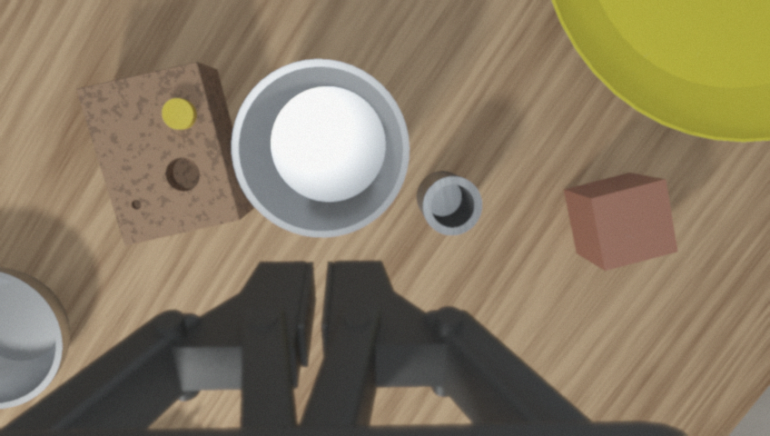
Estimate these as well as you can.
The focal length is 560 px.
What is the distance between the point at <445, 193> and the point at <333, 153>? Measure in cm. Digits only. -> 7
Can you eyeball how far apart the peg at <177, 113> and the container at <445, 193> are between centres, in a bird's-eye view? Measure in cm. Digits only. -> 15
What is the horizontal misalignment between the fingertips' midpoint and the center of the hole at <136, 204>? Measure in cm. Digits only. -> 11
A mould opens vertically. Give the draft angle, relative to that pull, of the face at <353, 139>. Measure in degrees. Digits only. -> 90
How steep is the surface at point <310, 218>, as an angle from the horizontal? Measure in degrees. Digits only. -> 85
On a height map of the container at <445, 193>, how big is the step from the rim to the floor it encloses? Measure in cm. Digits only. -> 4
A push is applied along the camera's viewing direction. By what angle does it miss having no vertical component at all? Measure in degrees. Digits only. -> 80
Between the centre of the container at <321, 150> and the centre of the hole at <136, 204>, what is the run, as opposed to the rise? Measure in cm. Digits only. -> 10
